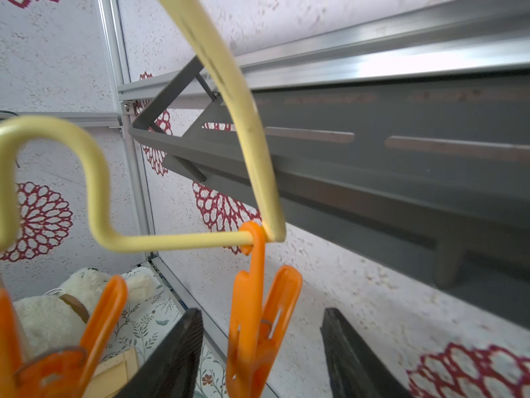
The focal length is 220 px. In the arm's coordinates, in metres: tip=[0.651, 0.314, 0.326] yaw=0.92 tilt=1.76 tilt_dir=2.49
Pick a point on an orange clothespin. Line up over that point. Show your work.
Orange clothespin: pixel (256, 335)
Spot straight below the gripper: (263, 321)
Offset right in the image ≈ -0.003 m
Offset up in the image ≈ -0.005 m
Image right, in the arm's axes = (cos(yaw), sin(yaw)) = (cos(0.92), sin(0.92)) = (0.606, 0.796)
Image up, in the arm's axes = (-sin(yaw), cos(yaw)) = (-0.796, 0.606)
Move = offset right × image right + offset up × image up = -0.003 × (0.606, 0.796) + (-0.005) × (-0.796, 0.606) = (0.002, -0.005) m
Goal = tip + move = (0.651, 0.314) + (0.002, -0.005) = (0.653, 0.309) m
Distance to move = √(0.002² + (-0.005)²) = 0.005 m
Lined up already (within 0.02 m)? 0.005 < 0.02, so yes
